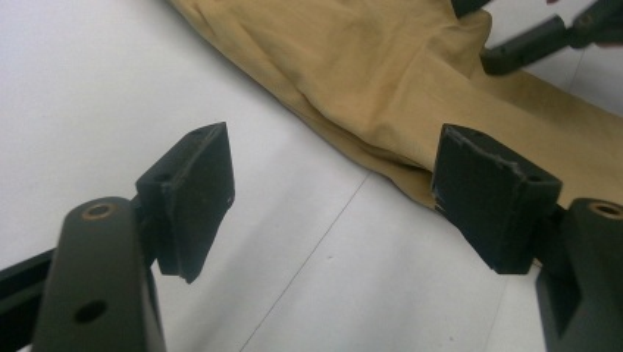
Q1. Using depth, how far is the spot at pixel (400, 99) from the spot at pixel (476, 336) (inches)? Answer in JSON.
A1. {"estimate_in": 5.4}

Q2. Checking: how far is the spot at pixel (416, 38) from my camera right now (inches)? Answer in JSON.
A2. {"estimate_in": 9.1}

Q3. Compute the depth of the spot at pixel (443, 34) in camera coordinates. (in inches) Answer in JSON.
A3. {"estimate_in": 9.1}

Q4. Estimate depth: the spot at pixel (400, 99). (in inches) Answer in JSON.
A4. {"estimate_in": 7.9}

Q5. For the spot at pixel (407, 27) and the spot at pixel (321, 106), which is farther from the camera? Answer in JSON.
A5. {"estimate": "spot at pixel (407, 27)"}

